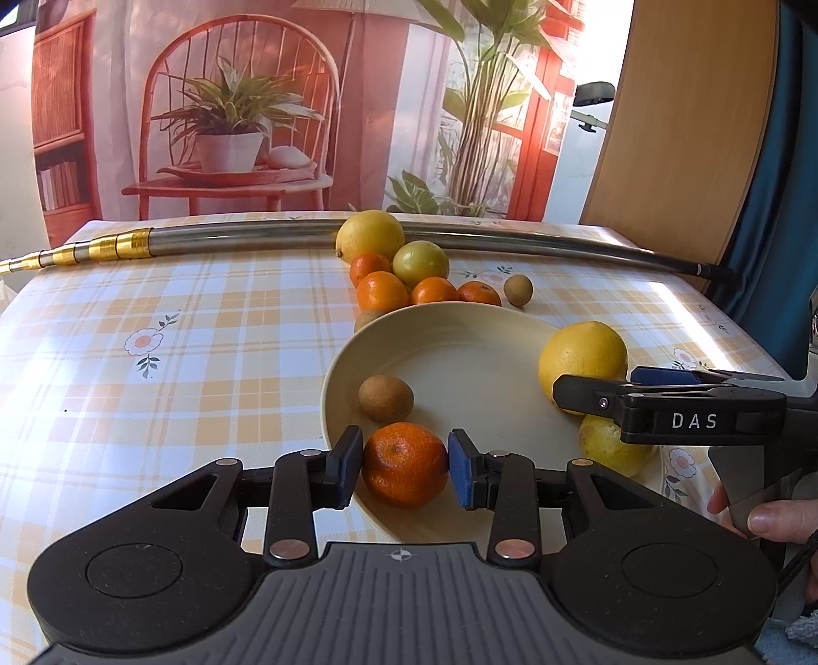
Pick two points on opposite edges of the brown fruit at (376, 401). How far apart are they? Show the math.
True size: about 2.9 cm
Edges: (357, 406), (412, 392)
Size in the image = sqrt((412 - 357)^2 + (406 - 392)^2) = 57 px
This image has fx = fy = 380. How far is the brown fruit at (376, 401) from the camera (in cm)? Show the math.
Depth = focal length * true size / size in the image = 380 * 2.9 / 57 = 19.3 cm
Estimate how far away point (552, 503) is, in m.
0.09
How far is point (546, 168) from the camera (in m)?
0.76
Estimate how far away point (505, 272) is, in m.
0.39
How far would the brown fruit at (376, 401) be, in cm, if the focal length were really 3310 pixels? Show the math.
Depth = focal length * true size / size in the image = 3310 * 2.9 / 57 = 168.4 cm
